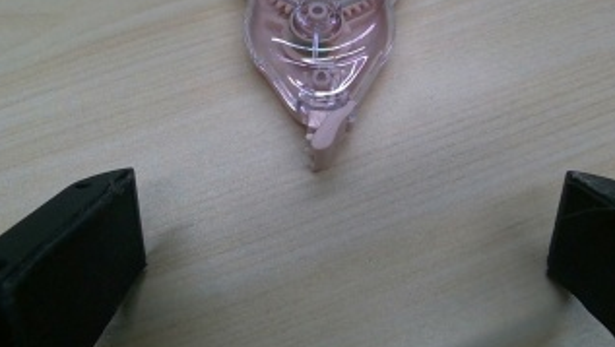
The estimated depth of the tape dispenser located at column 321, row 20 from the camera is 11.6 cm.
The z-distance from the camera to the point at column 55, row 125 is 11.5 cm.
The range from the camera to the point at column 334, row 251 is 10.0 cm.
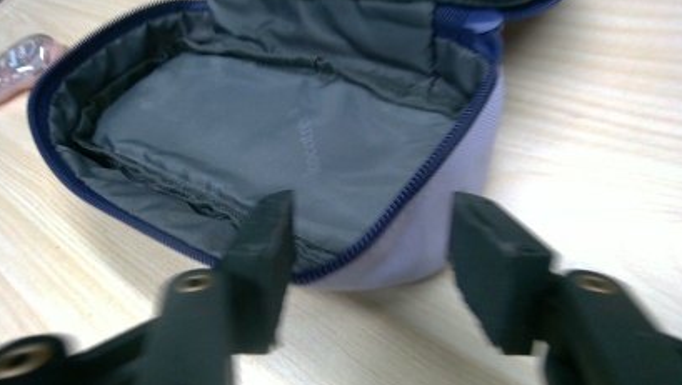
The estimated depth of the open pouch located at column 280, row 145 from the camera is 17.6 cm.
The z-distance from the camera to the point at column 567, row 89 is 16.1 cm.
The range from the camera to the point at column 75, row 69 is 19.8 cm.
